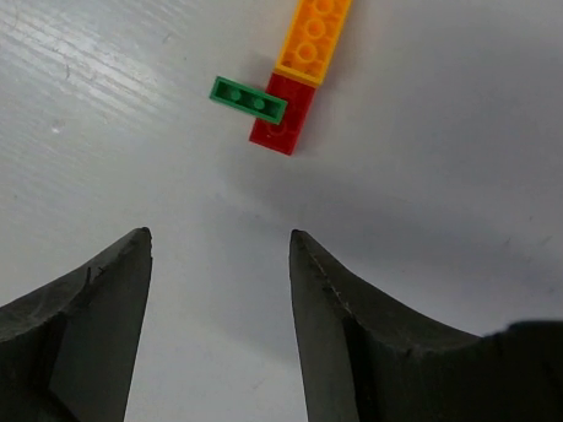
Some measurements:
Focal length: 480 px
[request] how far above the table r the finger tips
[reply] The drop is 4.6 cm.
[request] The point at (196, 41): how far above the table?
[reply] It's 0.0 cm up.
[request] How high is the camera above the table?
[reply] The camera is at 17.6 cm.
